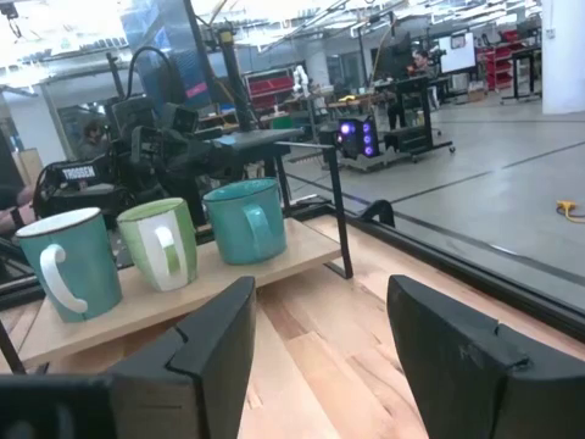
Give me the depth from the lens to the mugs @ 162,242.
~45.5 cm.
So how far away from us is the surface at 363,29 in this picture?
~531.9 cm.
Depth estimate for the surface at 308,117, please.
~533.3 cm.
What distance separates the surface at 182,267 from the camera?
~49.1 cm.
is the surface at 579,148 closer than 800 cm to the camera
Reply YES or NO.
YES.
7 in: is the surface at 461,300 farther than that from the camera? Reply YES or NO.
YES.
